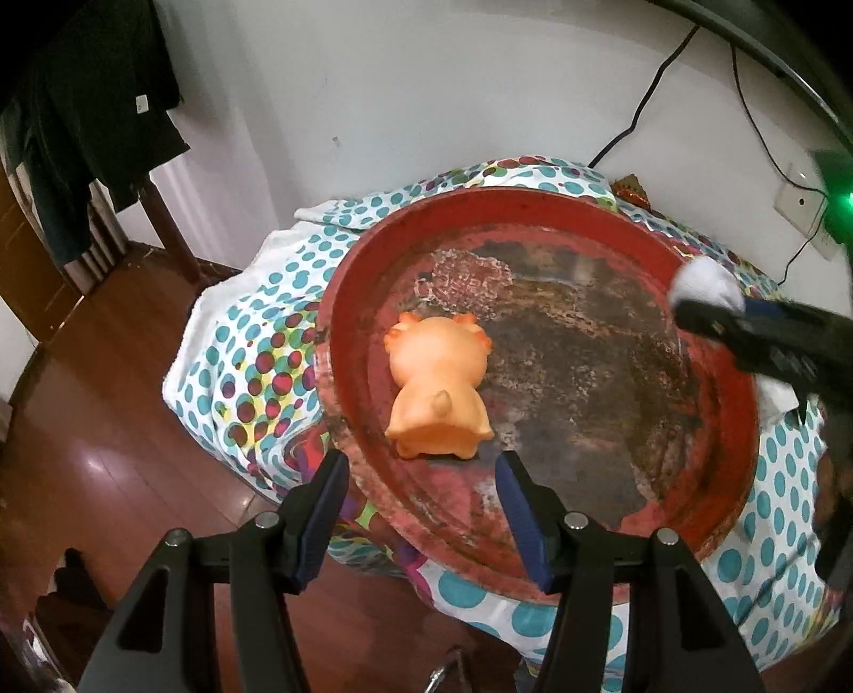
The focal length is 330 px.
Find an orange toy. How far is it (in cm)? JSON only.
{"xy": [440, 415], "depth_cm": 13.5}
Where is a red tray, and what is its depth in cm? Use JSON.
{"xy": [635, 417], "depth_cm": 18.1}
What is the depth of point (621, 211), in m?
0.316
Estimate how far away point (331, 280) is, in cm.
19.5
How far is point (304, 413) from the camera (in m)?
0.298
